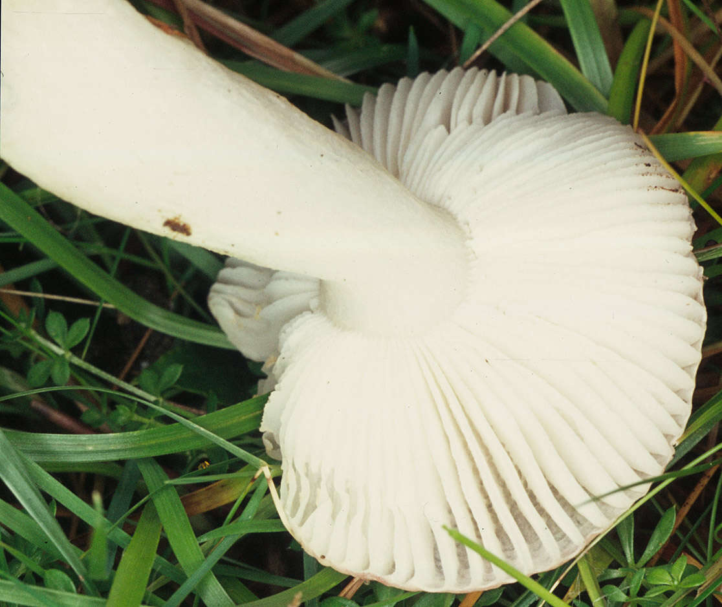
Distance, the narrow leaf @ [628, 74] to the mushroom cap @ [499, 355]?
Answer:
About 0.047 m
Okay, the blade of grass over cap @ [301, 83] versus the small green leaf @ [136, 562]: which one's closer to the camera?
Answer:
The small green leaf
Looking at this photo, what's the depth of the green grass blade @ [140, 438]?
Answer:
About 0.138 m
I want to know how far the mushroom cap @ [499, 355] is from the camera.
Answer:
About 0.121 m
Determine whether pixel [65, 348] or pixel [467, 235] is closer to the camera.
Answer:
Pixel [467, 235]
